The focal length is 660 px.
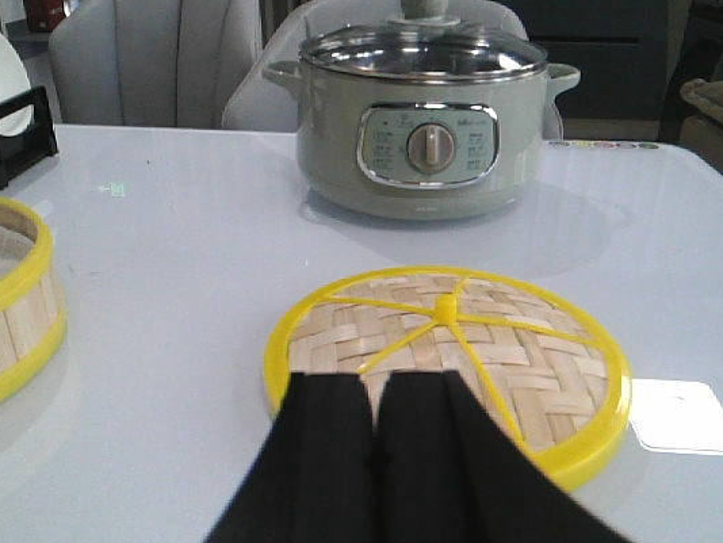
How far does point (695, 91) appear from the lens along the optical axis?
165.1cm

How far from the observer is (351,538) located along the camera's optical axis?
3.00 inches

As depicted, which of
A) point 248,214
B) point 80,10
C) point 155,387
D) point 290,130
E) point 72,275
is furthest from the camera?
point 80,10

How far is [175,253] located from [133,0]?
3.683 feet

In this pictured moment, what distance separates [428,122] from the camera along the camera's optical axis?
55.7cm

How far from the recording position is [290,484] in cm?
8.5

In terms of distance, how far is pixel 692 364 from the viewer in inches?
17.57

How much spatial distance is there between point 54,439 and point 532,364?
0.270m

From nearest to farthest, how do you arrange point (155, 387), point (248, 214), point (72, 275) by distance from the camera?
point (155, 387), point (72, 275), point (248, 214)

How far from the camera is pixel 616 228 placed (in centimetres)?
64.1

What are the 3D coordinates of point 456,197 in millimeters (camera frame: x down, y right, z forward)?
(-67, 86, 593)

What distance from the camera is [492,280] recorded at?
49.8cm

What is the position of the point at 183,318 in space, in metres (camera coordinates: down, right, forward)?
(0.034, -0.128, 0.486)

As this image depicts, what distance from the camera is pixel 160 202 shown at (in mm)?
680

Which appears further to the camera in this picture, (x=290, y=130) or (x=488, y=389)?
(x=290, y=130)

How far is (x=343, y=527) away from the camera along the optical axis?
0.078 m

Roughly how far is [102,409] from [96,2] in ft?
4.359

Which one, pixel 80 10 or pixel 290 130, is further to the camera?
pixel 80 10

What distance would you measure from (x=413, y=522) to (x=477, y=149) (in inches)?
20.39

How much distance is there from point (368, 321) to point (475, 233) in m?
0.235

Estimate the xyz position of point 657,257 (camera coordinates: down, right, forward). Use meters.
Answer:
(-0.012, 0.259, 0.586)

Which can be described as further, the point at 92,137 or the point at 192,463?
the point at 92,137

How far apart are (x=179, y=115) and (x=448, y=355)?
1.267m
